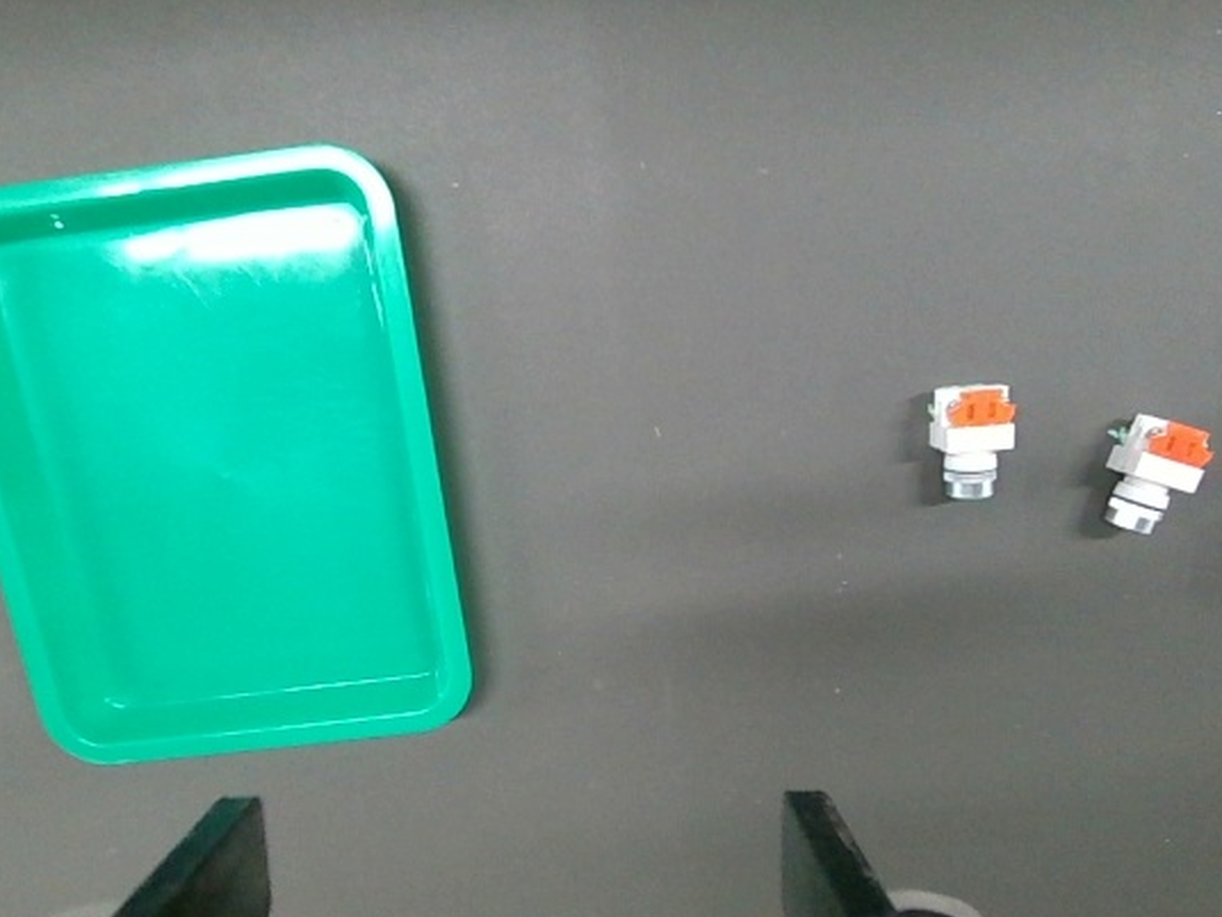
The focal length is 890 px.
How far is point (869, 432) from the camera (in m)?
0.510
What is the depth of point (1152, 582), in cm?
52.8
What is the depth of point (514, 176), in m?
0.481
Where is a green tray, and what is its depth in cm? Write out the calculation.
Location: (178, 354)
Opposite edges: (140, 170), (236, 748)
Size in pixels = √((236 − 140)² + (748 − 170)²) = 586 px
Physical size ≈ 33.3 cm
Distance from the camera = focal length × physical size ÷ size in pixels = 890 × 33.3 ÷ 586 = 50.6 cm
